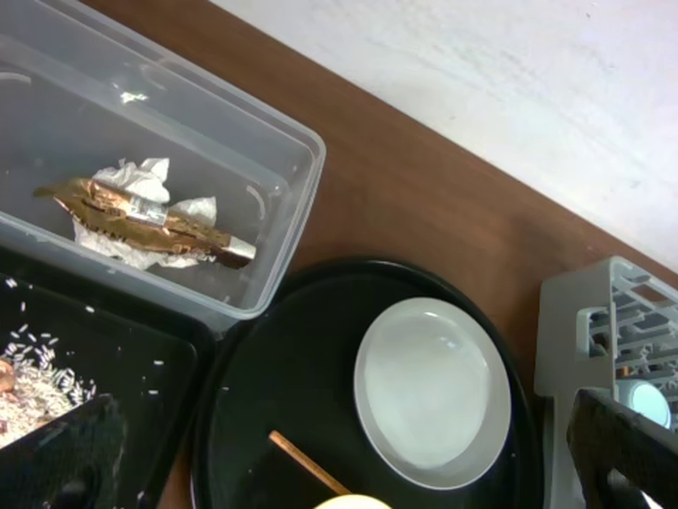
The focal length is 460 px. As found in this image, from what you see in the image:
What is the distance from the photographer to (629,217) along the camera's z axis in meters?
0.68

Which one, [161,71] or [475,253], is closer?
[161,71]

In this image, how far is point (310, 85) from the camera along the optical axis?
1.898 feet

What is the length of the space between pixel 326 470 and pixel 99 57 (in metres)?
0.42

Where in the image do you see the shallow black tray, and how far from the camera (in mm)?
[167,347], 394 mm

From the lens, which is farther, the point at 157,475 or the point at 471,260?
the point at 471,260

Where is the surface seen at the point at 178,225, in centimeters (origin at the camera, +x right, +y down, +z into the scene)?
(-13.4, -2.4, 38.9)

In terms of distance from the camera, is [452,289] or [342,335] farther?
[452,289]

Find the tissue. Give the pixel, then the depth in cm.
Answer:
[140, 180], 38.7 cm

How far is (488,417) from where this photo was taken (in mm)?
494

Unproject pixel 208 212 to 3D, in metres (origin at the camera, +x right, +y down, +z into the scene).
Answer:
(-0.119, -0.038, 0.423)

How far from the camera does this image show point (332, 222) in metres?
0.52

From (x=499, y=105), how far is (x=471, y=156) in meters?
0.09

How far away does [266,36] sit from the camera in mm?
580

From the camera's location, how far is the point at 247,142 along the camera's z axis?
0.45 m

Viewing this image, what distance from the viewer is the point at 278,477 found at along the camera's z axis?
39.7cm

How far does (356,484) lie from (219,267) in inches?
9.34

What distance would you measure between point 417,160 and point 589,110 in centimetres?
21.7

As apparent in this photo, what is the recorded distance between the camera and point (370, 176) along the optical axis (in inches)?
22.21
